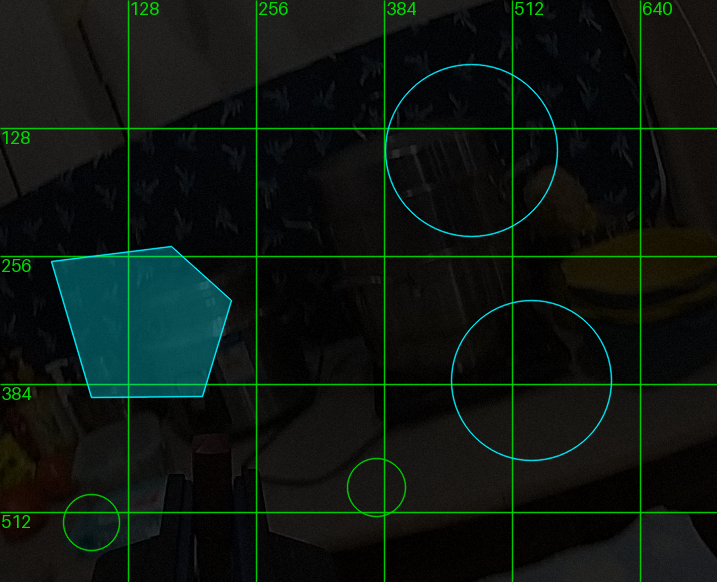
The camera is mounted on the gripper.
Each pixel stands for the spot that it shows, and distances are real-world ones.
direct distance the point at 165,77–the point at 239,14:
0.20 metres
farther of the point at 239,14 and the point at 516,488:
the point at 239,14
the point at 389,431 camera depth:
0.88 metres
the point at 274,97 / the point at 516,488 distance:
0.80 metres
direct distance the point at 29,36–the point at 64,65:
0.12 metres
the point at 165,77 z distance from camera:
1.23 metres
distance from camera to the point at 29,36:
1.20 metres
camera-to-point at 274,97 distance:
1.13 metres
